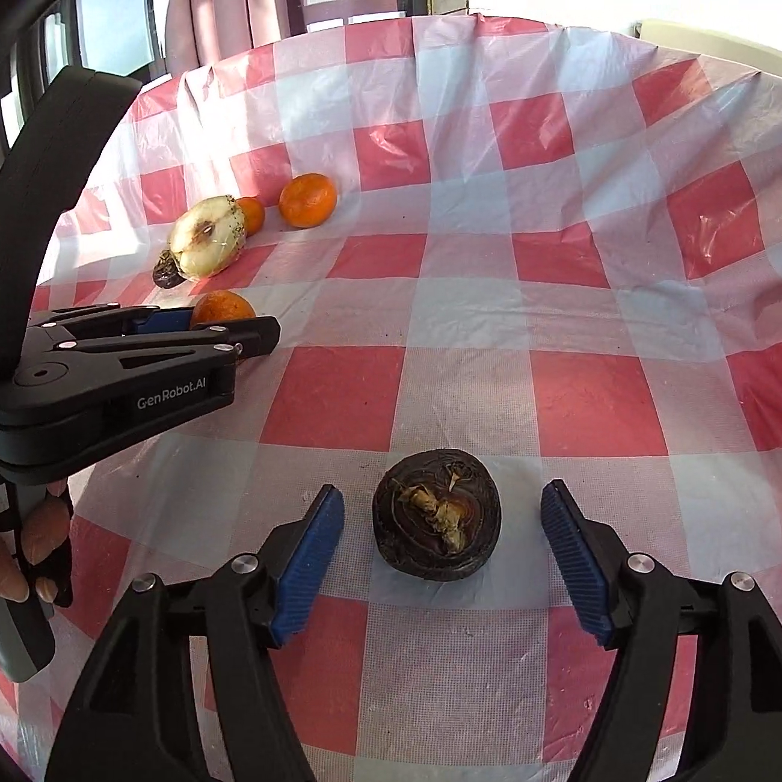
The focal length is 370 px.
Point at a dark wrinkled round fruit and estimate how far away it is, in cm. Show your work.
Pixel: (435, 503)
Edges: (373, 514), (500, 514)
Size in the image = 500 - 373 = 127 px
True size ≈ 3.7 cm
Distance = focal length * true size / size in the image = 370 * 3.7 / 127 = 10.8 cm
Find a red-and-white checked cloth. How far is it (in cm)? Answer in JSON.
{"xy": [628, 270], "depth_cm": 19.9}
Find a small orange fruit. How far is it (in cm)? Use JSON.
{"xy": [308, 199], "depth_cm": 23.1}
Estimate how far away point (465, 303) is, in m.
0.19
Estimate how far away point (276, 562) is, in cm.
7.2
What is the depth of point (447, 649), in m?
0.10
